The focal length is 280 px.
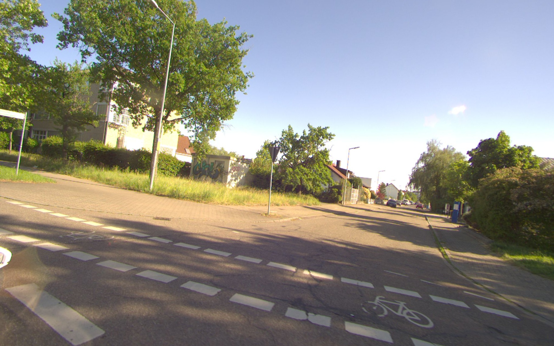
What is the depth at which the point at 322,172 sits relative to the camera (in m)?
25.2

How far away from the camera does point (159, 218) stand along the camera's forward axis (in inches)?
358

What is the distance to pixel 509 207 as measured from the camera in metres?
11.9

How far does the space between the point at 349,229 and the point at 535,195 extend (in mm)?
7728

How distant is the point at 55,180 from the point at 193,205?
8272 mm

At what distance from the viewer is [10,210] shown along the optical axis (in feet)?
23.1

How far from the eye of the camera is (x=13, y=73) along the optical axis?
15.2m

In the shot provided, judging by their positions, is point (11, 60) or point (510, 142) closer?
point (11, 60)

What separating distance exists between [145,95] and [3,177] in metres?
8.96

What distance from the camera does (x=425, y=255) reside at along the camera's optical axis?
8.46 meters

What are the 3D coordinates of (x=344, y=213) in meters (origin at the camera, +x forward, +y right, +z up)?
(21.62, 5.01, -2.39)

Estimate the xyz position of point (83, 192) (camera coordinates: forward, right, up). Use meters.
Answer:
(11.79, -8.06, -0.45)

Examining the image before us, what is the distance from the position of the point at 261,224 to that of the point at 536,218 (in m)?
11.0

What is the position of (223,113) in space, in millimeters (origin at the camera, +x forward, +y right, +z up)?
(20103, -3840, 4570)

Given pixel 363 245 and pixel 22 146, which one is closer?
pixel 363 245

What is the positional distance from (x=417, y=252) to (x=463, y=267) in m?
1.40

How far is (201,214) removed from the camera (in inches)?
416

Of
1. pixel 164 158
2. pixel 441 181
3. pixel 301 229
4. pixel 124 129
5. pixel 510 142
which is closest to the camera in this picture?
pixel 301 229

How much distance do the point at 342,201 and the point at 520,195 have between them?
22.6 meters

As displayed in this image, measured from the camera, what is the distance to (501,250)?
1043 centimetres

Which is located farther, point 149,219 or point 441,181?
point 441,181

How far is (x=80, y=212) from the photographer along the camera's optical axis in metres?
8.14

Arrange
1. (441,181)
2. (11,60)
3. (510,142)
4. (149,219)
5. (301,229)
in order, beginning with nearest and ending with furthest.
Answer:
(149,219) < (301,229) < (11,60) < (510,142) < (441,181)
